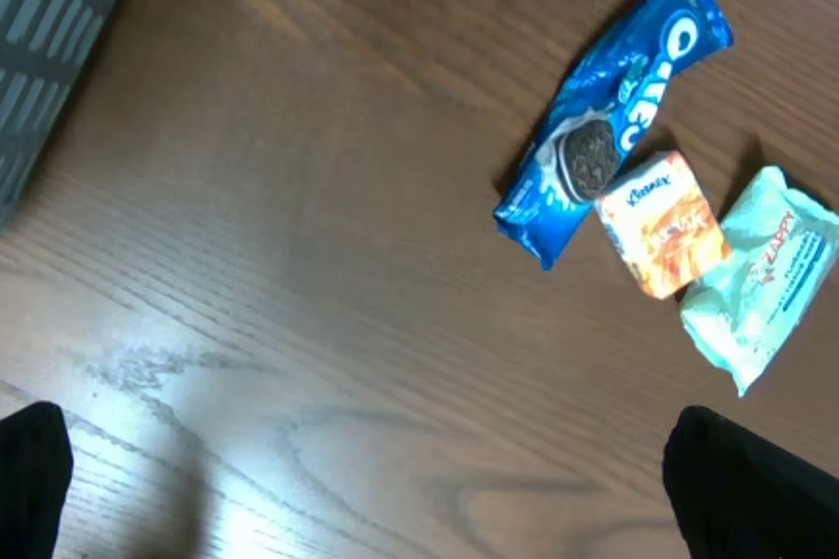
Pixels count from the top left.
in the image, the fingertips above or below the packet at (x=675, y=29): below
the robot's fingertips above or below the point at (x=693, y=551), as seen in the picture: above
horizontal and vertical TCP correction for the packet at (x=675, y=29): 6.7 in to the right, 0.5 in up
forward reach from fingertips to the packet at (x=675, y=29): 11.1 in
